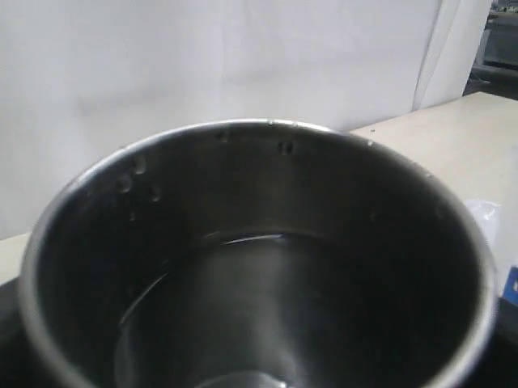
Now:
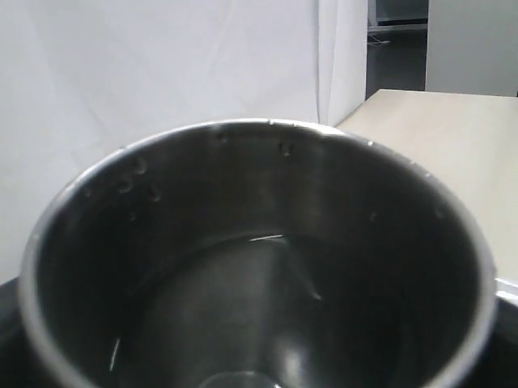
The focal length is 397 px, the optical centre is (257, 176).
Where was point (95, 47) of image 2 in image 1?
out of view
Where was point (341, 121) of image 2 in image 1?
[435, 105]
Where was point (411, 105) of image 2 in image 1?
[507, 109]
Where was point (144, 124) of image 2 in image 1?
[279, 26]
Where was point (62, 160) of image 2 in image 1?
[216, 27]
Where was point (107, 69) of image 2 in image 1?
out of view
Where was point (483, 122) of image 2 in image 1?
out of view
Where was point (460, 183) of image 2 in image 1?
out of view
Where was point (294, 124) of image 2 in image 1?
moved
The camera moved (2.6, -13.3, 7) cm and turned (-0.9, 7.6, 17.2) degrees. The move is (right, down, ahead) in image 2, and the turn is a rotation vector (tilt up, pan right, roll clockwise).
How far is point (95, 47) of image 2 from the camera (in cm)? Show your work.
In image 1: out of view, so can't triangulate
Depth ~ 38.0 cm
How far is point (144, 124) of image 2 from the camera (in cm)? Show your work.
In image 1: (279, 26)
Lens distortion: small
With the camera's turn undone = (279, 26) rotated by (0.9, -7.6, -17.2) degrees = (180, 26)
Disparity in y = 26 - 124 = -98 px
Pixels from centre = 26 - 176 = -150 px
Depth = (focal length * move down - pixels from centre * move ahead) / disparity = (397 * (-13.3) - (-150) * 7) / (-98) = (-5280.1 - (-1050)) / (-98) = -4230.1 / (-98) = 43.2 cm
